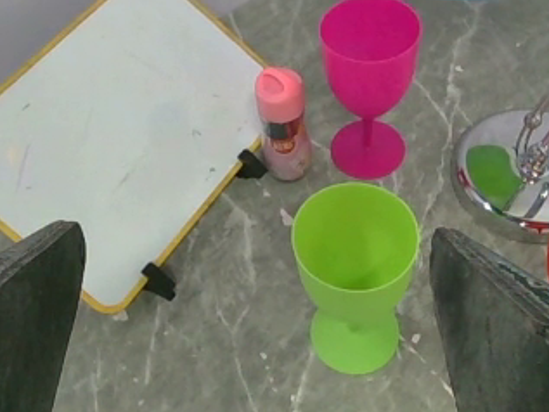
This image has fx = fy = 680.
How wide must the gripper open to fit around the white board at 118,134?
a: 8.2 inches b: 5.7 inches
a
Report the depth value at the small pink bottle at 281,92.
a: 13.3 inches b: 22.9 inches
b
Could you estimate how far the white board at 118,134 is from the camera?
a: 24.8 inches b: 13.9 inches
a
